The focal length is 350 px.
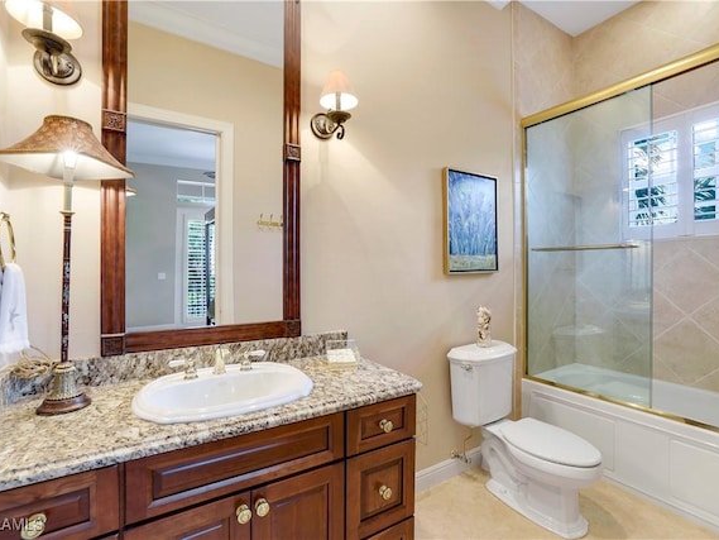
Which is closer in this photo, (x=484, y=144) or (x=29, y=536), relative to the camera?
(x=29, y=536)

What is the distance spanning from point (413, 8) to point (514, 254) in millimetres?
1668

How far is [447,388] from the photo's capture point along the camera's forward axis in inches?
83.6

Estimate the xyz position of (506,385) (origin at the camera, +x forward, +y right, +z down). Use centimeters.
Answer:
(210, 88, 69)

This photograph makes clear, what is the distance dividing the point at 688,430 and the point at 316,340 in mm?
1934

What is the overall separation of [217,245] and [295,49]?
961mm

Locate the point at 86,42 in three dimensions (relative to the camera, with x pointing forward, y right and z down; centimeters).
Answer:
(123, -96, -80)

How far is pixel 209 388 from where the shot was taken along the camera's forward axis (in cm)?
125

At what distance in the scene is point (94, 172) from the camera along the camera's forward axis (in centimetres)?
115

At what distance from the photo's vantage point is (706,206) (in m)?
2.25

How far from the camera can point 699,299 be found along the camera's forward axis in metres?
2.28

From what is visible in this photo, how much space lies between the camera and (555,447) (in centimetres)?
172

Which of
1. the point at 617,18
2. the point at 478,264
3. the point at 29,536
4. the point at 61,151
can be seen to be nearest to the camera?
the point at 29,536

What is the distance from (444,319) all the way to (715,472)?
1.45m

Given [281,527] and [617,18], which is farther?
[617,18]

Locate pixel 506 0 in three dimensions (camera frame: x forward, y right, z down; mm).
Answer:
(2354, 991, -1815)

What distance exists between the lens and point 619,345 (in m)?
2.47

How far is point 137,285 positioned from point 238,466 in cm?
78

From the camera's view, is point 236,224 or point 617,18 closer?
point 236,224

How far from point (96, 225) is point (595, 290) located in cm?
301

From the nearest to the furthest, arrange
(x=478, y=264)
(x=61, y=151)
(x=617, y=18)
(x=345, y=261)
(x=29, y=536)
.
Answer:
(x=29, y=536) < (x=61, y=151) < (x=345, y=261) < (x=478, y=264) < (x=617, y=18)

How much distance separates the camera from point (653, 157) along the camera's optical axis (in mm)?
2378

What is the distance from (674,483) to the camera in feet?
5.93
